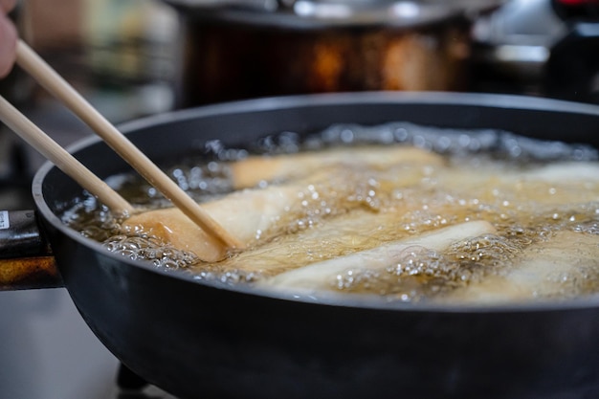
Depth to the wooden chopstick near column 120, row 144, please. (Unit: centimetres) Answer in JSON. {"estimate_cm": 48.5}
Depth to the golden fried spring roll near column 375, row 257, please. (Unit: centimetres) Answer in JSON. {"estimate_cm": 47.2}
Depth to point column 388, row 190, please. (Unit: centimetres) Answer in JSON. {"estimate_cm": 59.9}
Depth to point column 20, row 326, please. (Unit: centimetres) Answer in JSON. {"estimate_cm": 56.8}
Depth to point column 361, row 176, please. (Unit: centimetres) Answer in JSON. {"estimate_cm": 61.2}
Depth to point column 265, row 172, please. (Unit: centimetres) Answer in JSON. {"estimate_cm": 63.0}
